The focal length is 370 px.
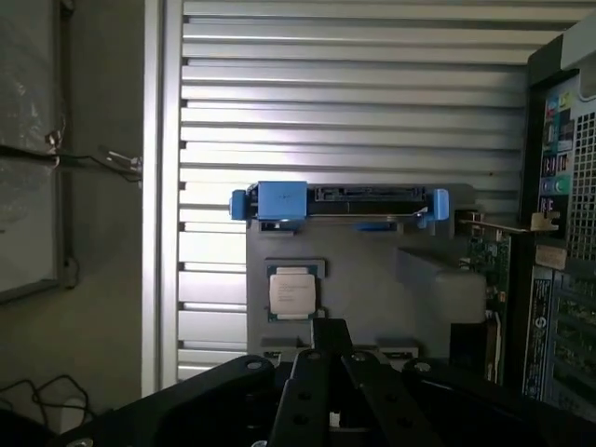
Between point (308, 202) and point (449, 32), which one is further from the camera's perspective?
point (449, 32)

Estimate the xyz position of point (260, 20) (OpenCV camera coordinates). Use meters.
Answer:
(-0.036, -0.200, 0.351)

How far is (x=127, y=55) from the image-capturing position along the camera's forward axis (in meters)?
1.138

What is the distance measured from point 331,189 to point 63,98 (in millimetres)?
1242

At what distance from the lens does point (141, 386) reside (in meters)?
1.206

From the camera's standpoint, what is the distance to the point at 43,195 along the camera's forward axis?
1078mm

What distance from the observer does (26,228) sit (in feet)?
3.507

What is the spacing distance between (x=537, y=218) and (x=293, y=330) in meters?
0.223

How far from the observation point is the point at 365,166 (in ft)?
1.161

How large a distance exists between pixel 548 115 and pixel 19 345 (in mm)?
1556

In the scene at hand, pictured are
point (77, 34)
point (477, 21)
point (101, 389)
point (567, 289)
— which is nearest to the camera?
point (567, 289)

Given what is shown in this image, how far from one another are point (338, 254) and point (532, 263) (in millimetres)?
177

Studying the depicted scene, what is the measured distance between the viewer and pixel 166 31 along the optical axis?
353mm

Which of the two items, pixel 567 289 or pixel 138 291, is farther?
pixel 138 291

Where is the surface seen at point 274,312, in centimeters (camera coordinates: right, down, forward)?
(-2.1, 7.8, 34.0)

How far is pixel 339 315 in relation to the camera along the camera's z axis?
351 millimetres

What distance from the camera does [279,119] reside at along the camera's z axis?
1.159ft

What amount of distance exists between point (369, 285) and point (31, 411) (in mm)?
1438

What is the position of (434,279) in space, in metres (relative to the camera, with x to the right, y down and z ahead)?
(0.083, 0.031, 0.220)

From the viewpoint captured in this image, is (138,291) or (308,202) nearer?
(308,202)

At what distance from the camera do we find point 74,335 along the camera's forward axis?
1.214m

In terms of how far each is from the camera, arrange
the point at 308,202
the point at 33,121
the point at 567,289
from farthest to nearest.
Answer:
1. the point at 33,121
2. the point at 567,289
3. the point at 308,202

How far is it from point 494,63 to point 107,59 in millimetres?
1179
